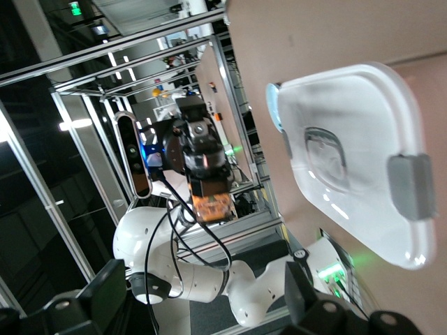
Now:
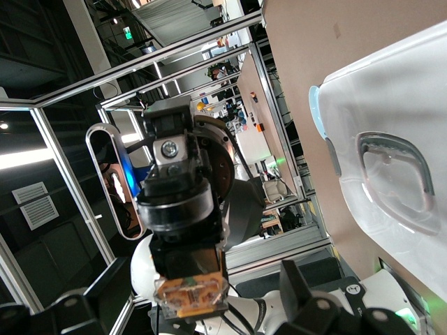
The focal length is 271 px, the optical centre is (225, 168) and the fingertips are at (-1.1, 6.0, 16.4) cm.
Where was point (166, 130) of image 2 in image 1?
[193, 117]
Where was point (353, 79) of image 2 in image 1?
[303, 89]
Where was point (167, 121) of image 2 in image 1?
[193, 112]
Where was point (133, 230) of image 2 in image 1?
[144, 191]
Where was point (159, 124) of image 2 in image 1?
[189, 114]
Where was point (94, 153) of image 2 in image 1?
[120, 134]
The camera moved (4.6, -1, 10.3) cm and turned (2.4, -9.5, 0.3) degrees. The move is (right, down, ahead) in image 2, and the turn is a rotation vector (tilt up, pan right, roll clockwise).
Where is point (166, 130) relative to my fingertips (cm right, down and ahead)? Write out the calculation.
Same point in image 1: (193, 117)
Lens distortion: small
With the camera's turn undone = (193, 117) rotated by (-2.4, 9.5, -0.3) degrees = (238, 129)
Shift in x = 238 − 166 = 72 px
Pixels from centre = 238 − 225 = 13 px
Depth = (focal length × move right − pixels from centre × move ahead) / shift = (271 × 4.6 − 13 × 10.3) / 72 = (1246.6 − 133.9) / 72 = 1112.7 / 72 = 15.5 cm
Right of the camera = (x − centre x) × depth / focal length = (166 − 225) × 15.5 / 271 = -3.4 cm
Down from the camera = (y − centre y) × depth / focal length = (130 − 168) × 15.5 / 271 = -2.2 cm
From the fingertips = (right, down, depth) − fingertips = (-3.4, -2.2, 15.5) − (-1.1, 6.0, 16.4) = (-2.3, -8.2, -0.9) cm
Would closing now pinch that exact spot? no
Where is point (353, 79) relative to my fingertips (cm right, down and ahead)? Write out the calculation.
Same point in image 1: (303, 89)
Lens distortion: small
With the camera's turn undone = (303, 89) rotated by (-2.4, 9.5, -0.3) degrees = (353, 96)
Shift in y = 96 − 79 = 17 px
Pixels from centre = 96 − 168 = -72 px
Depth = (focal length × move down − pixels from centre × move ahead) / shift = (271 × (-1) − (-72) × 10.3) / 17 = (-271 − (-741.6)) / 17 = 470.6 / 17 = 27.7 cm
Right of the camera ≈ 13.3 cm
Down from the camera ≈ -9.2 cm
From the fingertips = (right, down, depth) − fingertips = (13.3, -9.2, 27.7) − (-1.1, 6.0, 16.4) = (14.4, -15.2, 11.3) cm
Would closing now pinch that exact spot? no
